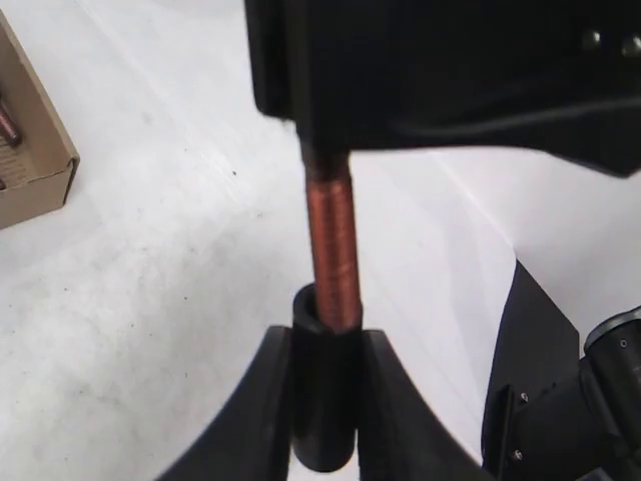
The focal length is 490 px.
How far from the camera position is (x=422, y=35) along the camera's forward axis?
68mm

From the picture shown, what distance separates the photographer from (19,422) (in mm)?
247

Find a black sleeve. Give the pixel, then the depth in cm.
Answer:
(324,401), 10.8 cm

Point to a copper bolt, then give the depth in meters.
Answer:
(332,252), 0.088 meters

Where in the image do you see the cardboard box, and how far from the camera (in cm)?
(35, 166), 31.7 cm

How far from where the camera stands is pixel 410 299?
0.448 meters

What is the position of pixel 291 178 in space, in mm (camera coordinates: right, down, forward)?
(-27, -37, 455)

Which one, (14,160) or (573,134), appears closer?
(573,134)

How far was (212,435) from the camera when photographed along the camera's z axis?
7.9 cm

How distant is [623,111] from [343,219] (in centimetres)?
5.3

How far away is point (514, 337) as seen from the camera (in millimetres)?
522

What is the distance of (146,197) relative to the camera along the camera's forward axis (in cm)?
36.0

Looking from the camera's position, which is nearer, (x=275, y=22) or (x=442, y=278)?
(x=275, y=22)

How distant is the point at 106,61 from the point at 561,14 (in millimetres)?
402

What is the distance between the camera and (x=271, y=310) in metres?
0.363

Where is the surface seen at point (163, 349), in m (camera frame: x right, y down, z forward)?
(-0.096, 0.079, 0.303)

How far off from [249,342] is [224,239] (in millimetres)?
84

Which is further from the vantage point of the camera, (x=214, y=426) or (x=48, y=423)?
(x=48, y=423)

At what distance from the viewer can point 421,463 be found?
7.4cm
